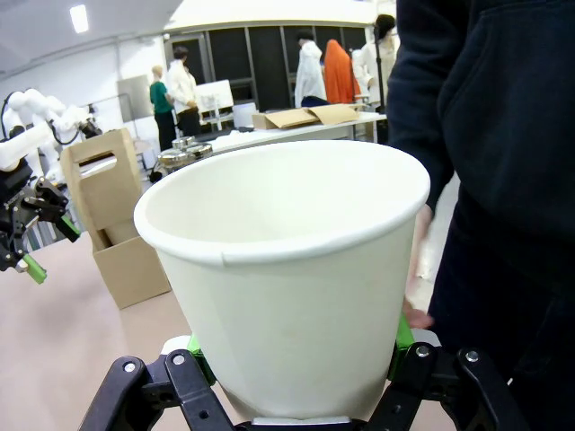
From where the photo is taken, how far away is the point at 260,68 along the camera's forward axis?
662.3 cm

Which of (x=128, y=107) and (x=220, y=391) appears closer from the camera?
(x=220, y=391)

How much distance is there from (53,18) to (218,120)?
10.439 ft

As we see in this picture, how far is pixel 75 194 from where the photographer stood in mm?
385

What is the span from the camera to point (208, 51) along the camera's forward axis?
591.8 cm

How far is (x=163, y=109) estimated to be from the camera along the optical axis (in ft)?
13.72

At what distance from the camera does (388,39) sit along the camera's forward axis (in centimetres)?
254.9

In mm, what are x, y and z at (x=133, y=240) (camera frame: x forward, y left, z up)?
(387, 196, -22)

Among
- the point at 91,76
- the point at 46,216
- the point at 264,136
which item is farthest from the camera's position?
the point at 91,76

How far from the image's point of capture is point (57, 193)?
0.38 meters

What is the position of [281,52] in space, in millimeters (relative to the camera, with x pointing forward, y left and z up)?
(6738, 129, 3856)

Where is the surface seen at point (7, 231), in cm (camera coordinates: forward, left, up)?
(28.8, 33.3, -1.0)

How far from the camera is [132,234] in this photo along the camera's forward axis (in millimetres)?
496

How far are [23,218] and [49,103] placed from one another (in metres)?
1.97

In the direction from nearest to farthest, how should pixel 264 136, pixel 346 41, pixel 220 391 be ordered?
1. pixel 220 391
2. pixel 264 136
3. pixel 346 41

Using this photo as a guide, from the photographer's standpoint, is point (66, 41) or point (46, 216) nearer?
point (46, 216)

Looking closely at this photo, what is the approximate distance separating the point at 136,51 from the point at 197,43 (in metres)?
1.24

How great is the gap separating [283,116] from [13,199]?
1568 mm

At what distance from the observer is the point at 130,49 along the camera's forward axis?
5129 mm

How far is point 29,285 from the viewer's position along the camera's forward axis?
484 millimetres

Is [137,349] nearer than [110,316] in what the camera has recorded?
Yes

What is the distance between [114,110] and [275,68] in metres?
3.58

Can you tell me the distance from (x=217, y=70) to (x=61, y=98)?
125.66 inches
